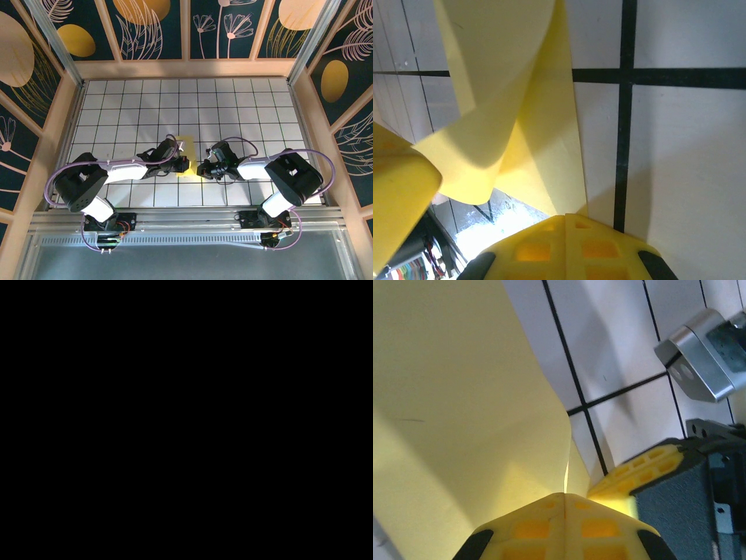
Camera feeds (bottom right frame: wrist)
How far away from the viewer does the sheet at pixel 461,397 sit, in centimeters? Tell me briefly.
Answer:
The sheet at pixel 461,397 has a depth from the camera of 11.0 centimeters.
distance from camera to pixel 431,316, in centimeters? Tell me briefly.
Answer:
Pixel 431,316 sits 10.5 centimeters from the camera.
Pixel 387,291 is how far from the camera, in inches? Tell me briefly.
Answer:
Looking through the camera, pixel 387,291 is about 3.8 inches away.
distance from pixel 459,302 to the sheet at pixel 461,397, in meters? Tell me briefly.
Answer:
Pixel 459,302 and the sheet at pixel 461,397 sit about 0.046 meters from each other.
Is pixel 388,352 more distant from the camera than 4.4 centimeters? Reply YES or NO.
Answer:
YES
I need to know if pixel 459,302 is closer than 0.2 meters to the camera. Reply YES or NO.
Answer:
YES
